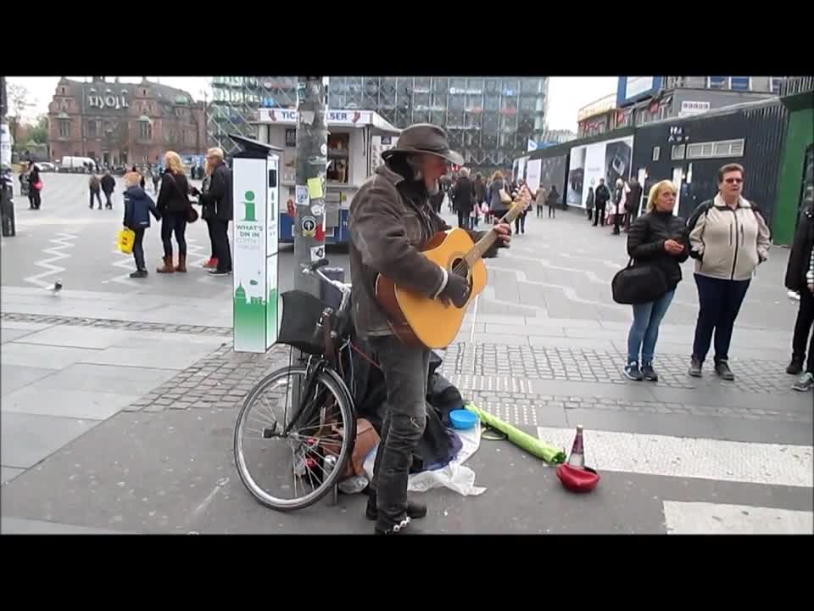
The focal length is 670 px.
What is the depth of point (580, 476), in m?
3.60
